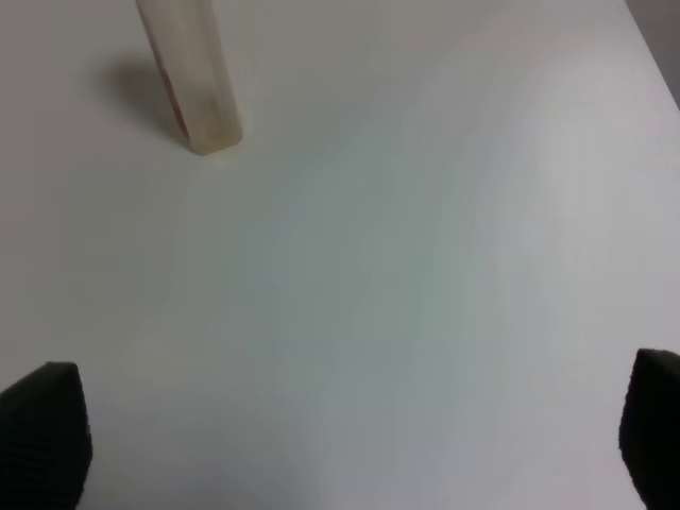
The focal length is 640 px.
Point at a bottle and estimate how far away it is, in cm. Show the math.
Position in the image: (181, 27)
Endpoints: (163, 80), (223, 60)
Size in pixels = sqrt((223 - 163)^2 + (80 - 60)^2) = 63 px
Actual size: about 4.4 cm
Distance = focal length * actual size / size in pixels = 640 * 4.4 / 63 = 44.7 cm
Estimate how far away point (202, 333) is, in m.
0.43
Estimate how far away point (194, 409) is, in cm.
39.3
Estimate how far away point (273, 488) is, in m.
0.36
